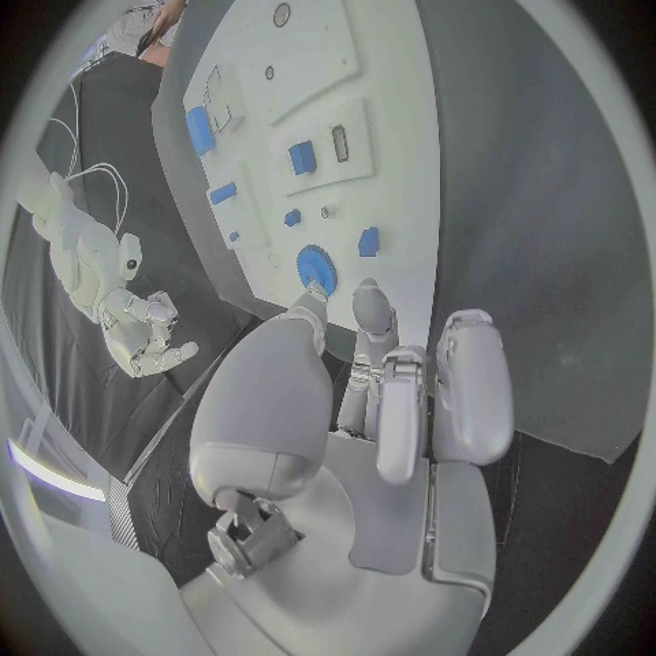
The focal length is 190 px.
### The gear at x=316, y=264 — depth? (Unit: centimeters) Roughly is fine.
The camera is 22 centimeters from the gear at x=316, y=264.

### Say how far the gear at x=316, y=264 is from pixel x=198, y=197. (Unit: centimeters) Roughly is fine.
38 centimeters or so.

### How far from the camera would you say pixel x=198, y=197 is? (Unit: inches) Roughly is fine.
The camera is 13 inches from pixel x=198, y=197.

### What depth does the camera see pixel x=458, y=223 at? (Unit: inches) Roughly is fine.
5 inches.

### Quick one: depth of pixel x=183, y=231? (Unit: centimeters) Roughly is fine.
Depth: 75 centimeters.

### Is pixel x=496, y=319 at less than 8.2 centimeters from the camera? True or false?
false

